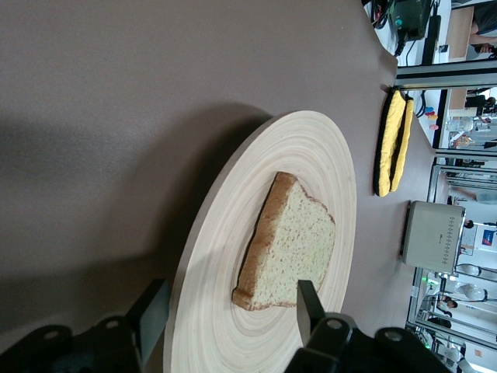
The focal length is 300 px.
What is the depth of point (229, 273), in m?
0.235
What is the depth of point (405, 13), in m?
0.616
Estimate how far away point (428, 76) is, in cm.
62.5
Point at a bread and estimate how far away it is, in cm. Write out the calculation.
Location: (291, 241)
Edge pixels: (271, 306), (308, 195)
Apparent size = √((308 - 271)² + (306 - 195)²) = 117 px
True size ≈ 10.6 cm
Depth = focal length × true size / apparent size = 300 × 10.6 / 117 = 27.2 cm
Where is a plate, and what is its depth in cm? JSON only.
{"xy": [311, 155], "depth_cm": 29.4}
